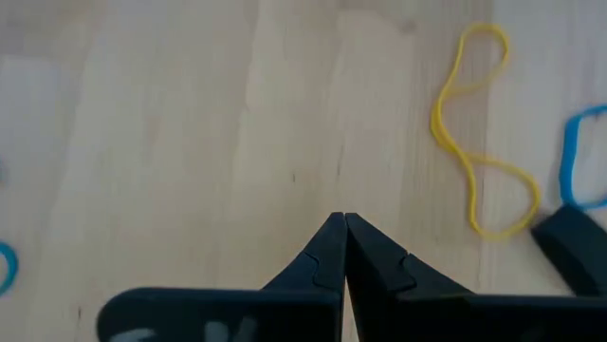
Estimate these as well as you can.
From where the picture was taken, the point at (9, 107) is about 0.169 m away.
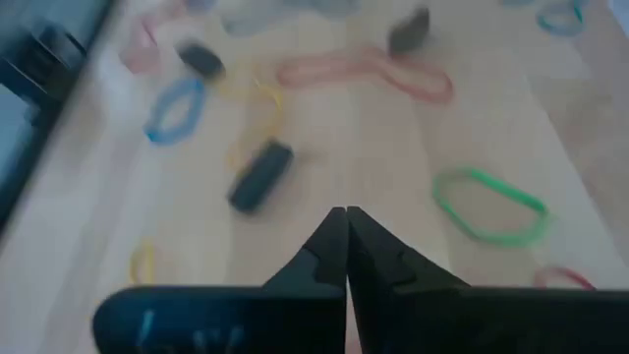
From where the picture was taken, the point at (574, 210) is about 0.196 m away.
